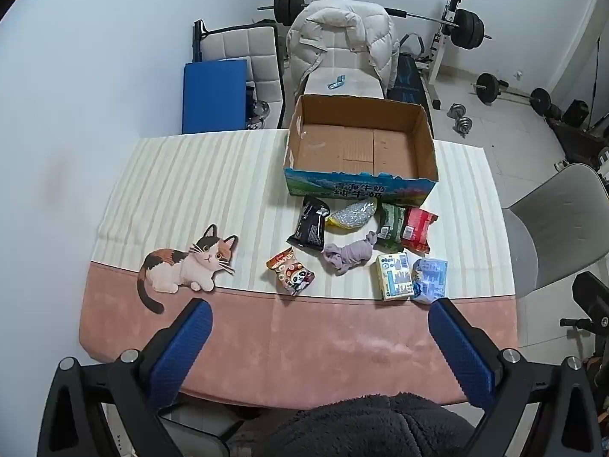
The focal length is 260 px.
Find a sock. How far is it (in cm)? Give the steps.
Position in the image: (348, 257)
Opposite edges: (327, 261), (373, 247)
Span in the image = sqrt((373 - 327)^2 + (261 - 247)^2) = 48 px
Real span ≈ 10.2 cm
Distance = focal length * real span / span in the image = 260 * 10.2 / 48 = 55.2 cm
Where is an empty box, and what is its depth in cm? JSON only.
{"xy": [361, 146], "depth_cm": 68.7}
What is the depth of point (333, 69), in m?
1.328
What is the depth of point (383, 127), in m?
0.701
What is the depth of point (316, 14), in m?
1.043
